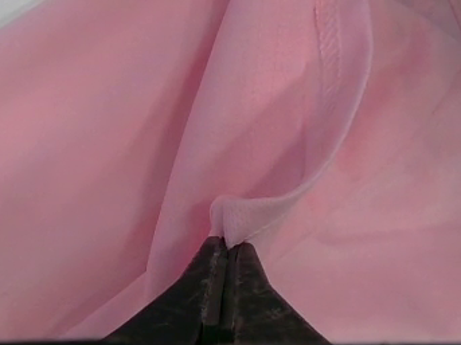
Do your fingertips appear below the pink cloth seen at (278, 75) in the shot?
yes

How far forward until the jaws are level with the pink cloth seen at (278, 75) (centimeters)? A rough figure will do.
6

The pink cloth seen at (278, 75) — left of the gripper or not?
no

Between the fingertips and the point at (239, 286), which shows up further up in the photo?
the fingertips

